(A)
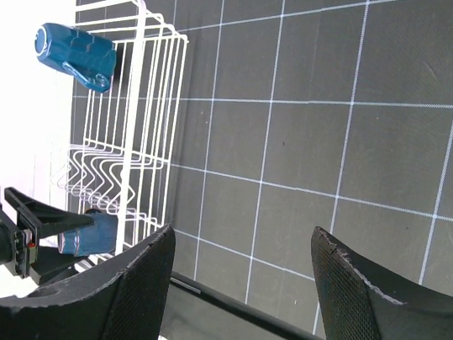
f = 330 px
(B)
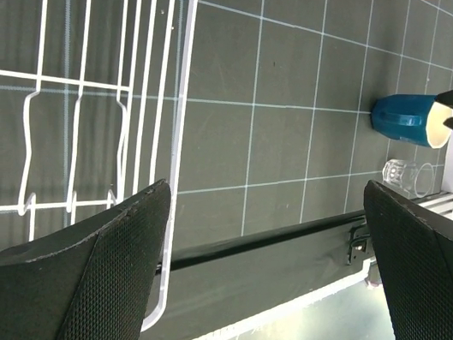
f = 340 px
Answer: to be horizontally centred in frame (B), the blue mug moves left.
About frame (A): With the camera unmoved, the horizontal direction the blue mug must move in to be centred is right.
